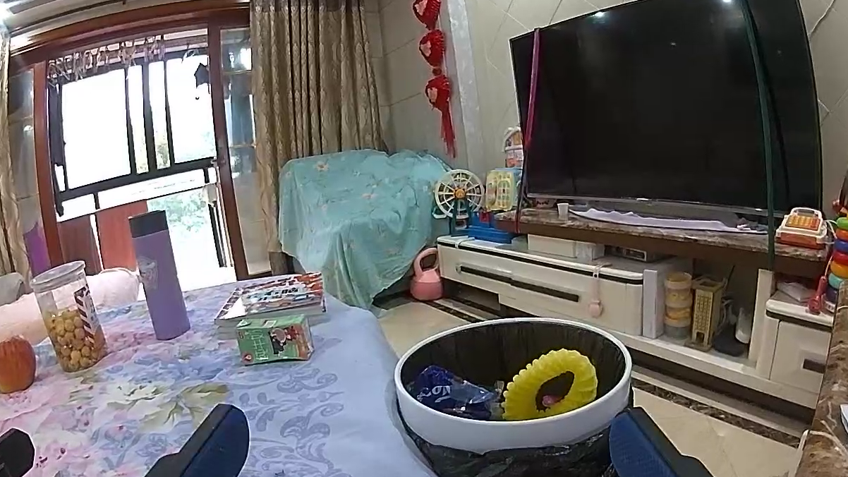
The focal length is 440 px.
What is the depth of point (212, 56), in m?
2.202
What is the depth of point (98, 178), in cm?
275.7
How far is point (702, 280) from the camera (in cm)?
104.0
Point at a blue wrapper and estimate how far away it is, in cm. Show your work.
Pixel: (438, 389)
Edge pixels: (416, 378), (496, 416)
Apparent size = sqrt((496 - 416)^2 + (416 - 378)^2) = 89 px
Physical size ≈ 7.0 cm
Distance = focal length * physical size / apparent size = 440 * 7.0 / 89 = 34.6 cm
